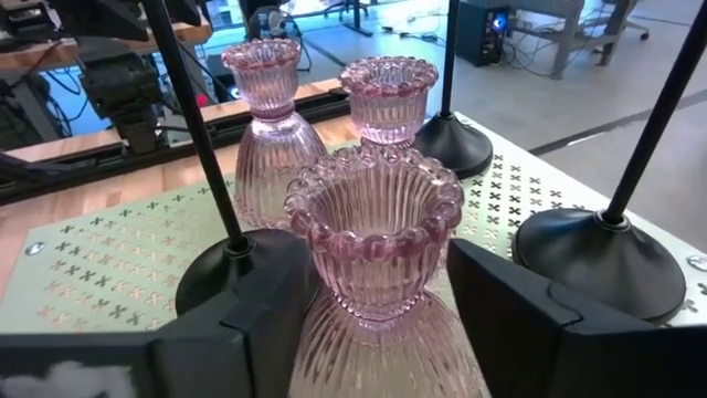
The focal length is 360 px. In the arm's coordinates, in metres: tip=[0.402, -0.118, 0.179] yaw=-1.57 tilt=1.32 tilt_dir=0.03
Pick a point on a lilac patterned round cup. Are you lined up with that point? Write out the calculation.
Lilac patterned round cup: at (373, 200)
Where the gripper would land, going straight down: (390, 328)
Error right in the picture ≈ -0.002 m
Error up in the picture ≈ 0.022 m
Picture right, in the arm's axes = (cos(yaw), sin(yaw)) = (cos(-1.57), sin(-1.57)) = (0.001, -1.000)
Picture up, in the arm's axes = (-sin(yaw), cos(yaw)) = (1.000, 0.001)
Move = error right × picture right + error up × picture up = -0.002 × (0.001, -1.000) + 0.022 × (1.000, 0.001) = (0.022, 0.002) m
Goal = tip + move = (0.402, -0.118) + (0.022, 0.002) = (0.424, -0.116) m
Length of the move = √(0.022² + 0.002²) = 0.022 m
Lined up (within 0.02 m)? 0.022 ≥ 0.02, so no
